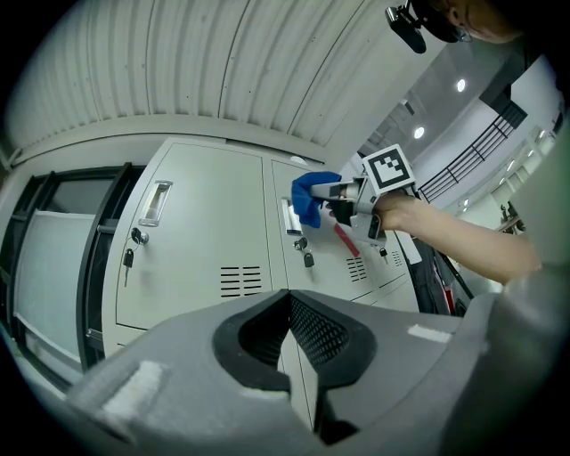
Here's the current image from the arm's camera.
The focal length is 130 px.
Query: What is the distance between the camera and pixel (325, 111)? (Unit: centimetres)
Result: Around 110.4 centimetres.
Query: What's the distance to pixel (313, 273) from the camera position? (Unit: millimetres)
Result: Around 268 millimetres.
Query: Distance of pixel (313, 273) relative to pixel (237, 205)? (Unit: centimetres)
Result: Around 21.4 centimetres.
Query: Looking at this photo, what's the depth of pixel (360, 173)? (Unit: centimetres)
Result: Around 186.2 centimetres.
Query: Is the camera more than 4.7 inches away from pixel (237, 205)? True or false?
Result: True.
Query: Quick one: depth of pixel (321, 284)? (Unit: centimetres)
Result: Around 26.4 centimetres.
